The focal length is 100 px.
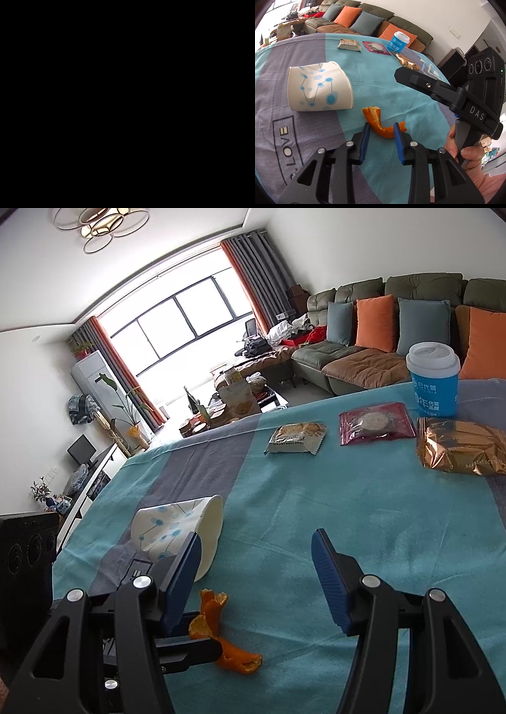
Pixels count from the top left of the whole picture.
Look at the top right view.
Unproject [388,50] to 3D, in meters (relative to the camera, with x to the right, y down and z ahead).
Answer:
(0.024, -0.169, 0.291)

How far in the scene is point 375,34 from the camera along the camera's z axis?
1144 millimetres

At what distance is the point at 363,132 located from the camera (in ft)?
0.311

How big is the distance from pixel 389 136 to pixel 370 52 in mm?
207

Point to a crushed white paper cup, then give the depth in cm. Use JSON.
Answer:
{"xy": [317, 91], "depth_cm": 8.0}

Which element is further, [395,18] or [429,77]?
[395,18]

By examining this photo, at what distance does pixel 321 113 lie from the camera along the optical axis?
101 millimetres

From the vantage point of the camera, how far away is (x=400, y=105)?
16.7 cm

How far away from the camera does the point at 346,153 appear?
63 millimetres

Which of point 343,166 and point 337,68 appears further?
point 337,68

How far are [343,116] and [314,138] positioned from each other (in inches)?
1.82

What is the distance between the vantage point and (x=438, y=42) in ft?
3.494

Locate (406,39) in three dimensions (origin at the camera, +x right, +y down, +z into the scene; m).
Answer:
(0.083, -0.201, 0.262)

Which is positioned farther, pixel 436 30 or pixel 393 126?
pixel 436 30

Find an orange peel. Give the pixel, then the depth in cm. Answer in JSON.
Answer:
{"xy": [379, 121], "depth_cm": 12.3}

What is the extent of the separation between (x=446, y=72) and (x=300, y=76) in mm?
1552

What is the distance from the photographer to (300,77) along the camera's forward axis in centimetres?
7.1

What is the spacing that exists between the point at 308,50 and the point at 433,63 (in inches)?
23.59

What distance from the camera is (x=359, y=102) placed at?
13.5cm
